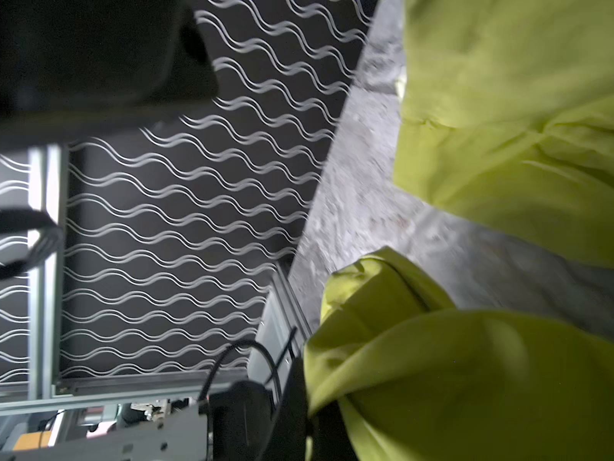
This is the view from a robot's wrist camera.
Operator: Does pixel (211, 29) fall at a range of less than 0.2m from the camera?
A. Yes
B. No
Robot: B. No
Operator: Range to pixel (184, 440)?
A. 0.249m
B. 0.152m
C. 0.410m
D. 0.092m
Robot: A. 0.249m
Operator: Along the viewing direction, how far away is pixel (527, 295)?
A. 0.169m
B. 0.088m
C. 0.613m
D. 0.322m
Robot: A. 0.169m
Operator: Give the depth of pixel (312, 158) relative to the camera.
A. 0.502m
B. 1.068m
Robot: A. 0.502m
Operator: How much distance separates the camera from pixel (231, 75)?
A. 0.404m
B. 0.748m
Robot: A. 0.404m
